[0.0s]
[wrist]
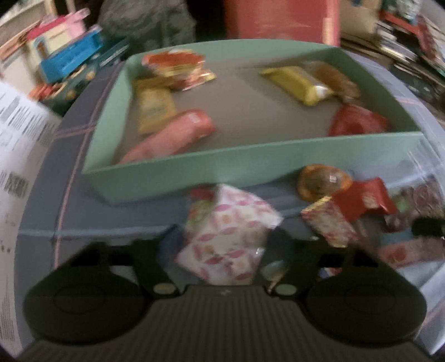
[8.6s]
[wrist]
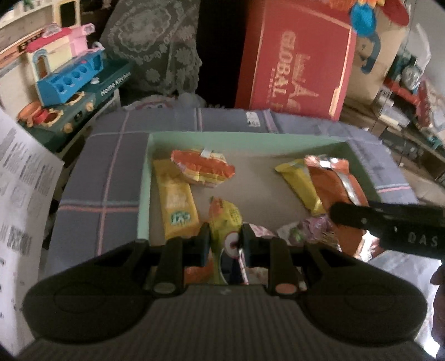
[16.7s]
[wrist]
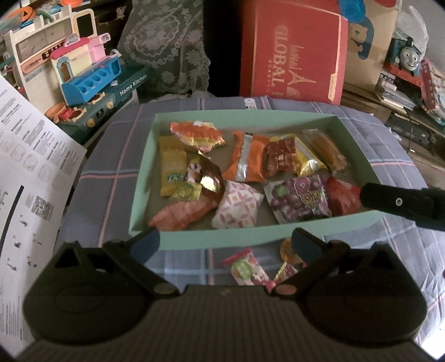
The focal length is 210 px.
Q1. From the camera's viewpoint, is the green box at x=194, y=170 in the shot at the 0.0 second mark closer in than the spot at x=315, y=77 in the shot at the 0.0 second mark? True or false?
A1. true

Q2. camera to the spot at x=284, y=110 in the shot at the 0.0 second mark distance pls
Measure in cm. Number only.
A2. 25.7

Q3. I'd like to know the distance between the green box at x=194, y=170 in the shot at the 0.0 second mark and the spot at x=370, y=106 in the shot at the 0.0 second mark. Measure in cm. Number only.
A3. 29.9

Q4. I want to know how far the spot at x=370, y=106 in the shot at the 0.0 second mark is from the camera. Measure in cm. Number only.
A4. 26.0

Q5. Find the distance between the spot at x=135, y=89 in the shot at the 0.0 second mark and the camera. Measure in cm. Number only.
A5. 28.2

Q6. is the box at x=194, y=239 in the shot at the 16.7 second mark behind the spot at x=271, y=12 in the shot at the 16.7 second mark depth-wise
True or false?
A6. false

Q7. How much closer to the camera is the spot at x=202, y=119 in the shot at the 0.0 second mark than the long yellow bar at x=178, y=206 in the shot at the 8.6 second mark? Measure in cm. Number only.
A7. 4.2

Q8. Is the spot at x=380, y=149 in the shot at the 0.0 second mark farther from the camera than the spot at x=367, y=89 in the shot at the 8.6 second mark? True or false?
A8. false

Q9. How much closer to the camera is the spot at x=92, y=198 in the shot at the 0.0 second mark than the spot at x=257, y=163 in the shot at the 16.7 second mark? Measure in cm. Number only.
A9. 13.8

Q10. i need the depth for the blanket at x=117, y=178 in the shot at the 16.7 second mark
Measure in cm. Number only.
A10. 33.6

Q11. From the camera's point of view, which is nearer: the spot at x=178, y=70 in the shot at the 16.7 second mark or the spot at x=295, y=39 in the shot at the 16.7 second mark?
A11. spot at x=295, y=39 in the shot at the 16.7 second mark

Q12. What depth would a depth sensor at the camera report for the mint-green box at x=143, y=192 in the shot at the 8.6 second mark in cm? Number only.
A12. 24.3

